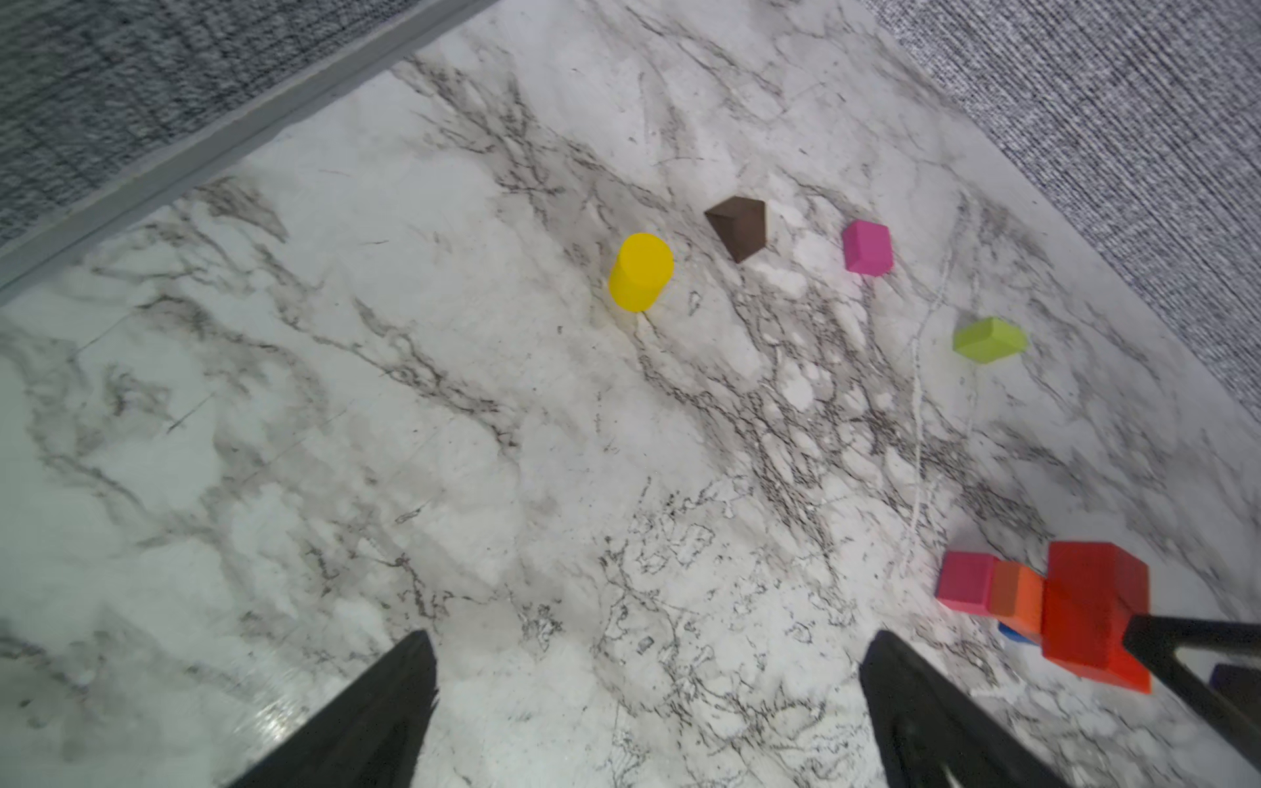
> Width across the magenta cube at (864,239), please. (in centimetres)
I'd estimate 3.3 cm.
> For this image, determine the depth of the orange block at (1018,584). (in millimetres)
The orange block at (1018,584) sits about 239 mm away.
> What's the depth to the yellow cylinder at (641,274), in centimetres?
Depth: 22.9 cm.
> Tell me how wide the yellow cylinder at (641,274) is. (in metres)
It's about 0.027 m across.
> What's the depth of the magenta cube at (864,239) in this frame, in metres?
About 0.306 m.
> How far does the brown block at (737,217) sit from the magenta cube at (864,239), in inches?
Around 4.0 in, point to point.
